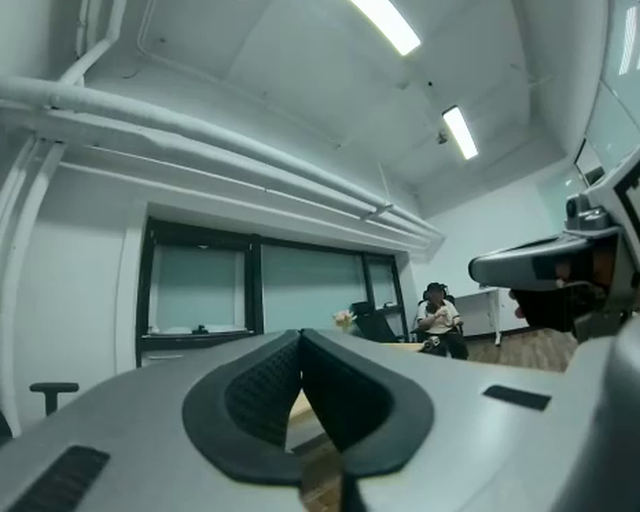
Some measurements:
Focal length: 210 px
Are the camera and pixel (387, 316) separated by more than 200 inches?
Nope.
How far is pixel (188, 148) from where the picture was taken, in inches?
It's 38.2 inches away.
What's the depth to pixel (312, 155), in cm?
Looks like 219.2 centimetres.
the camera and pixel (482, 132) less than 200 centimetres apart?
Nope.
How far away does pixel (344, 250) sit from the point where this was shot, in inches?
Somewhere near 109.3 inches.
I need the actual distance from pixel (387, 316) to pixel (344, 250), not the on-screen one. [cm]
They're about 133.1 centimetres apart.
